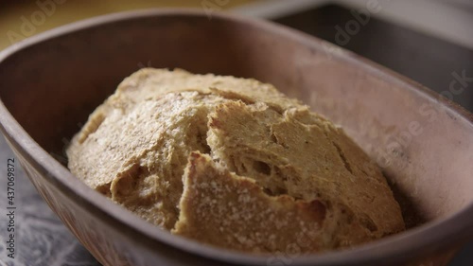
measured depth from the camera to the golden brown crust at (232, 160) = 535 mm.
